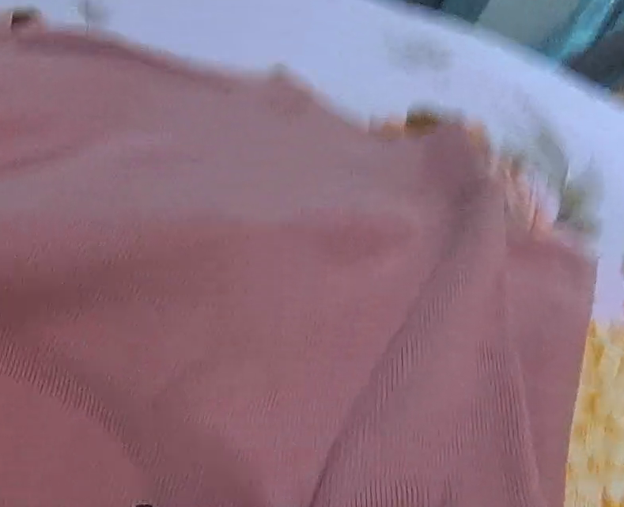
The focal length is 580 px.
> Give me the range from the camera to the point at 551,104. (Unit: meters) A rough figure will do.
0.43 m.
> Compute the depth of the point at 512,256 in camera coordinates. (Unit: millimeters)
268 mm.
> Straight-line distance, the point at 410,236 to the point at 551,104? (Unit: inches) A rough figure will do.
11 in.
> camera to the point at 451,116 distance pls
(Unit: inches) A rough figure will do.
14 in.
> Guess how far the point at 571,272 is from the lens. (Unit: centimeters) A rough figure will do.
27 cm.
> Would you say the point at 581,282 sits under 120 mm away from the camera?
No.
